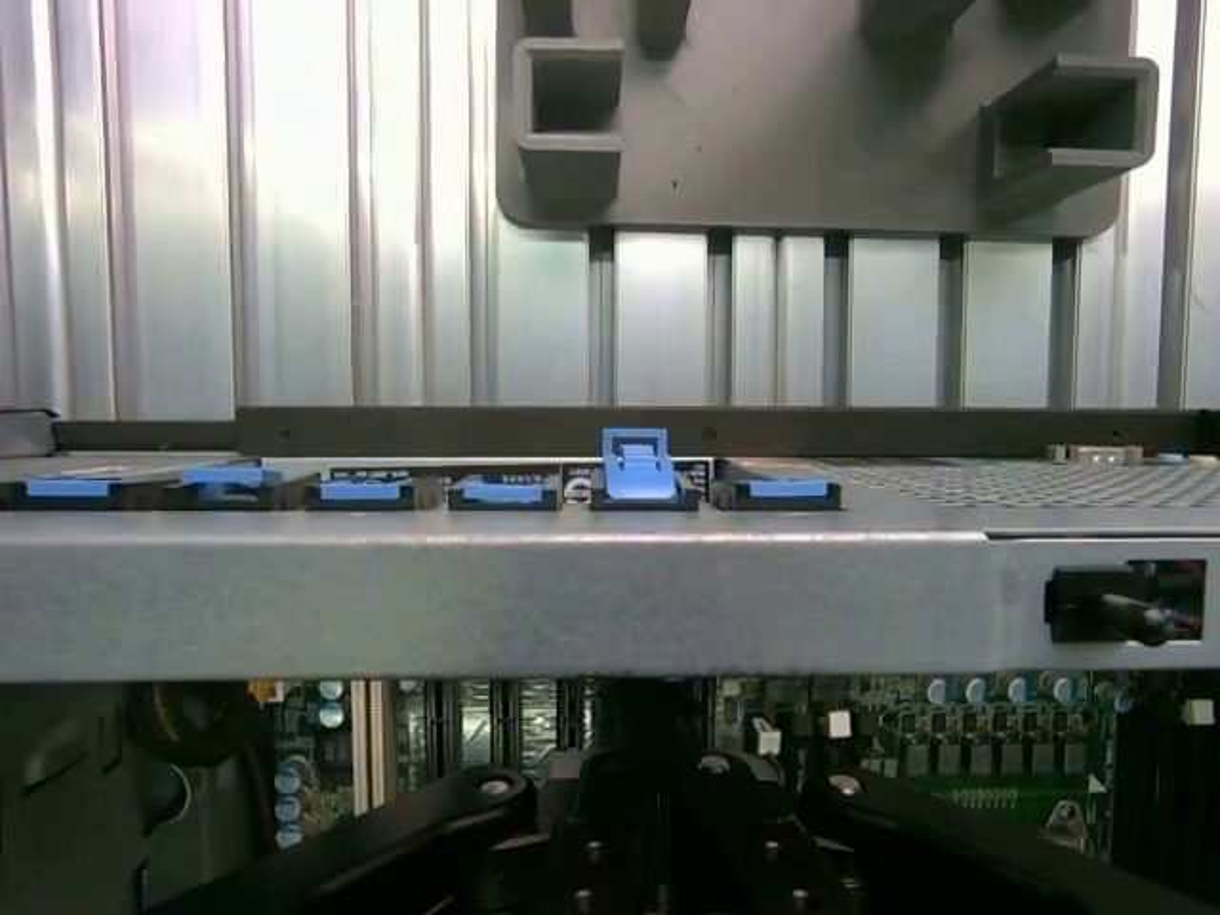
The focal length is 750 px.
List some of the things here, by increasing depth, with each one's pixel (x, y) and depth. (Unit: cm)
1. metal server chassis: [896, 580]; 8.6 cm
2. blue plastic latch: [63, 487]; 10.4 cm
3. blue plastic latch: [334, 490]; 10.6 cm
4. blue plastic latch: [473, 490]; 10.6 cm
5. blue plastic latch: [220, 475]; 10.7 cm
6. blue plastic latch: [784, 488]; 10.8 cm
7. blue plastic latch: [637, 462]; 12.2 cm
8. gray plastic tray: [999, 119]; 23.6 cm
9. green circuit board: [311, 721]; 23.6 cm
10. green circuit board: [1036, 748]; 24.1 cm

